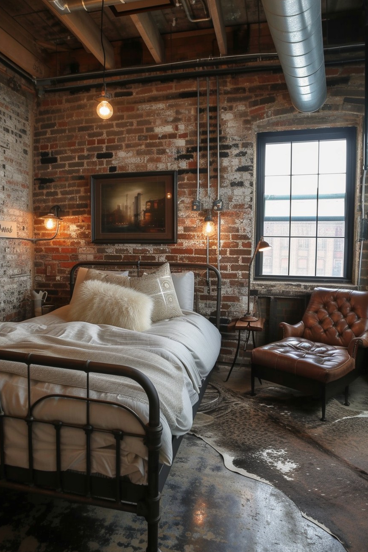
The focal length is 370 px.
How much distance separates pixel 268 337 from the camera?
12.7 feet

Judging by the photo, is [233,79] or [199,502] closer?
[199,502]

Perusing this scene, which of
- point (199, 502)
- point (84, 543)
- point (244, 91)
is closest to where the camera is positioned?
point (84, 543)

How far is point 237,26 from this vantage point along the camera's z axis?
12.3ft

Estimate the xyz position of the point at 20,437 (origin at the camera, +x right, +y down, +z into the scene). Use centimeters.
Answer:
(-69, 68, 153)

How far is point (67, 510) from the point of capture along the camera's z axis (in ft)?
5.73

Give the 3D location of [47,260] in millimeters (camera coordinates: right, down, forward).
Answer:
(-1635, -187, 4374)

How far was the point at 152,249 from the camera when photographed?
160 inches

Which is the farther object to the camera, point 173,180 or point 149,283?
point 173,180

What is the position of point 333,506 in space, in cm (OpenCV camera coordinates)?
(74, 115, 182)

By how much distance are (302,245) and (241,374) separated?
4.88ft

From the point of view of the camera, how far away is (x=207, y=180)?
3842 mm

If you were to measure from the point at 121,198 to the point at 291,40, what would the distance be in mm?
2285

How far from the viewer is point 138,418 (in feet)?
4.65

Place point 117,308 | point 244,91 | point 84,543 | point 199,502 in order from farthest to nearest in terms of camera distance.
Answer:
1. point 244,91
2. point 117,308
3. point 199,502
4. point 84,543

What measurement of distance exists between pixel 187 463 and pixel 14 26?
430 cm

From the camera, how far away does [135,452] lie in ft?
4.64

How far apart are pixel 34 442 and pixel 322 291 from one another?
282cm

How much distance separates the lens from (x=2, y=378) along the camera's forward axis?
1671 millimetres

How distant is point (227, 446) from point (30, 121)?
407 centimetres

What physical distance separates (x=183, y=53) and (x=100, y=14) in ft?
2.94

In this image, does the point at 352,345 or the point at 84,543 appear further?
the point at 352,345

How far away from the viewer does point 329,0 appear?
3.39 meters
